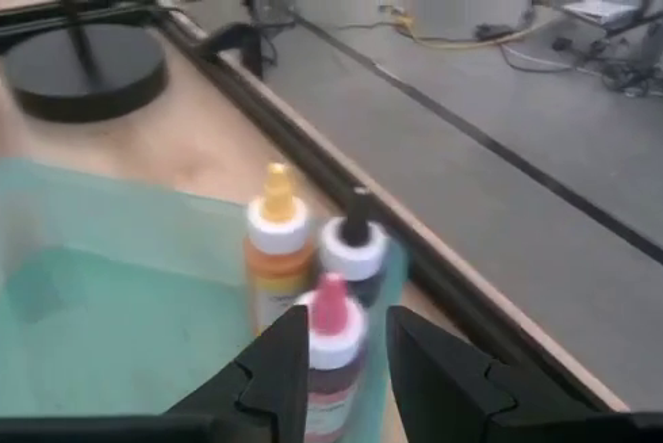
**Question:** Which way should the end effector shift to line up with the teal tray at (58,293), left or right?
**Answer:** Left.

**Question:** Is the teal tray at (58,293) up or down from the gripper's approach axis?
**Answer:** Down.

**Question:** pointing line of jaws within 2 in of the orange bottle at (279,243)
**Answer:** Yes.

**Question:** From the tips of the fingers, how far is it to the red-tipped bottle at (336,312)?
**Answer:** About 1.6 in.

